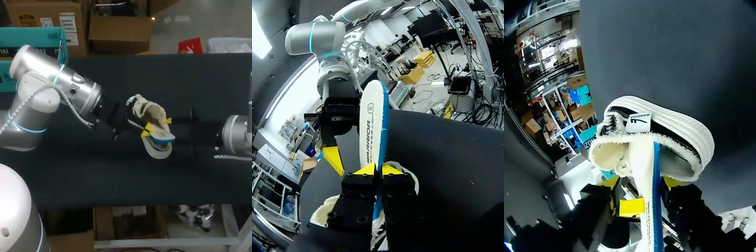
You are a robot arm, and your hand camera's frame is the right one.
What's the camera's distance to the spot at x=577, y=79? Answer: From where the picture was taken, the spot at x=577, y=79 is about 144.1 cm away.
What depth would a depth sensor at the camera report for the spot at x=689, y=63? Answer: The distance from the camera to the spot at x=689, y=63 is 9.5 cm.
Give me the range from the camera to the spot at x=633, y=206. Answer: The estimated depth of the spot at x=633, y=206 from the camera is 11.2 cm.
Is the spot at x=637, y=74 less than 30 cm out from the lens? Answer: Yep.
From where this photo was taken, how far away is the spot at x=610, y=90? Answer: The estimated depth of the spot at x=610, y=90 from the camera is 30.4 cm.
